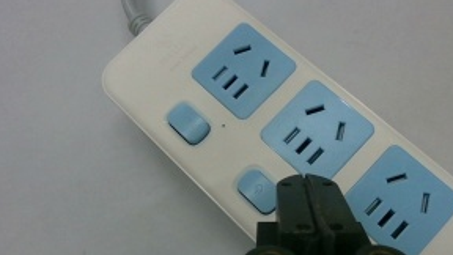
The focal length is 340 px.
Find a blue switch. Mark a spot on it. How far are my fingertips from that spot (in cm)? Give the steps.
Where the fingertips would meet: pixel (306, 202), depth: about 11.4 cm
Blue switch: pixel (187, 121), depth: about 14.2 cm
Ahead = object depth - fingertip depth = 14.2 - 11.4 = 2.8 cm
Right of the fingertips: about -4.7 cm
Down from the fingertips: about -3.1 cm
Straight-line distance = sqrt(ahead^2 + right^2 + down^2) = sqrt(2.8^2 + (-4.7)^2 + (-3.1)^2) = 6.3 cm
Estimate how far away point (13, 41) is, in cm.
19.4
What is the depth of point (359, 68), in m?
0.174
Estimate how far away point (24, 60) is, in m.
0.191
